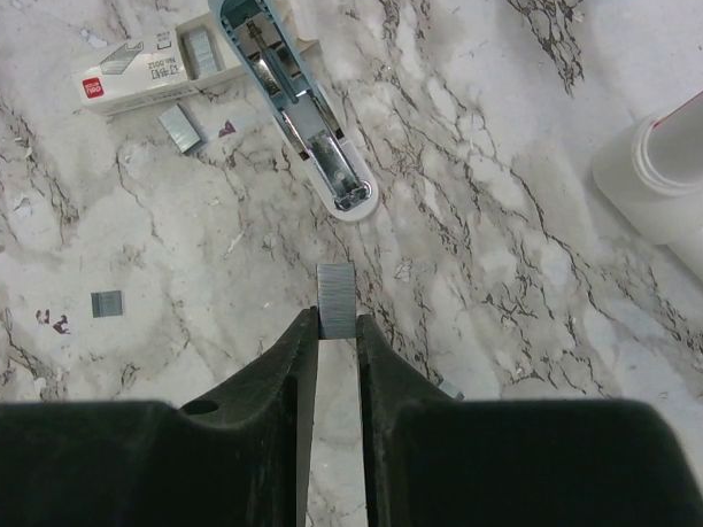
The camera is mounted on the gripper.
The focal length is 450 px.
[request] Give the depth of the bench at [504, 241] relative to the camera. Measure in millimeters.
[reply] 215mm
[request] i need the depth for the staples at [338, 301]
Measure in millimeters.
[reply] 148mm
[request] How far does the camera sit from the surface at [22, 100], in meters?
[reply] 0.246m
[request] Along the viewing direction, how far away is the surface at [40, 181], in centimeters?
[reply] 24.4cm
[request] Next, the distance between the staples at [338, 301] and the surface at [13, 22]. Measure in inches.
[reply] 9.9in
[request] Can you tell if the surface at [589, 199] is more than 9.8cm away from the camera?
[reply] yes
